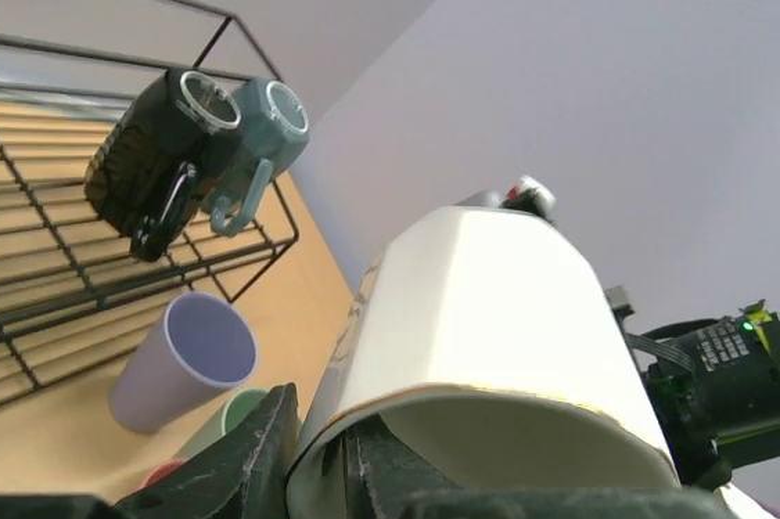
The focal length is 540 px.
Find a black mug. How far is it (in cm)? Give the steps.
Location: (172, 146)
Edges: (113, 226), (218, 85)
Apparent size = sqrt((218 - 113)**2 + (226 - 85)**2) = 176 px
Physical size ~ 12.7 cm
Depth = focal length * physical size / apparent size = 540 * 12.7 / 176 = 39.0 cm
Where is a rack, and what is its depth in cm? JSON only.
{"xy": [21, 294], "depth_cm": 47.2}
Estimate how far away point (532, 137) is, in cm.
72.0
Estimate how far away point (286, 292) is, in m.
0.753
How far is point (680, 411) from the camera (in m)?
0.271
